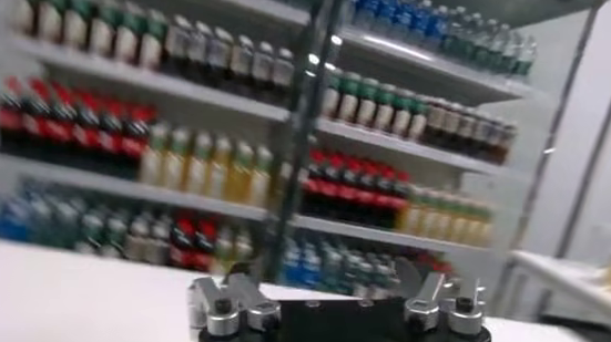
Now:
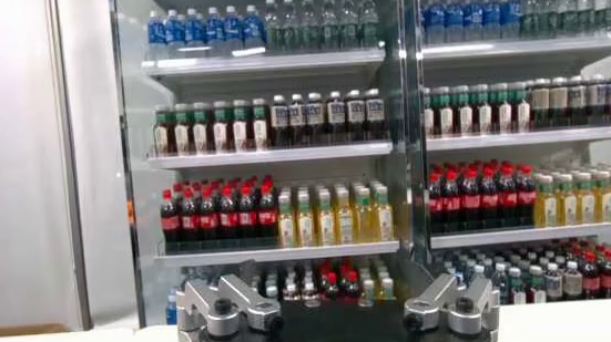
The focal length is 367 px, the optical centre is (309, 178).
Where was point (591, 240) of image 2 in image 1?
[438, 255]
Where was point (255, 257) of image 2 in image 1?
[109, 186]
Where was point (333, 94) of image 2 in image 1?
[243, 39]
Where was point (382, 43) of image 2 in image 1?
[309, 7]
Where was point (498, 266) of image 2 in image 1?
[352, 258]
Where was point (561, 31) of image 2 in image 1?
[471, 63]
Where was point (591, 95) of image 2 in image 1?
[476, 129]
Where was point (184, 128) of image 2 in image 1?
[57, 14]
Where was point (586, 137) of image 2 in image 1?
[460, 165]
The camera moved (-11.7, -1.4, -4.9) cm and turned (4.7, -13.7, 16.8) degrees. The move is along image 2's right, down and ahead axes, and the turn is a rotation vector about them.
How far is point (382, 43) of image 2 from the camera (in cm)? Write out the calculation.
Match in image 1: (309, 7)
Lens distortion: small
Without the rotation = (309, 7) rotated by (-4.7, 13.7, -16.8) degrees = (351, 35)
Parallax in x = 351 − 382 = -31 px
Pixels from centre = 351 − 309 = 42 px
Depth = (focal length × move right − pixels from centre × move ahead) / parallax = (367 × (-11.7) − 42 × (-4.9)) / (-31) = (-4293.9 − (-205.8)) / (-31) = -4088.1 / (-31) = 131.9 cm
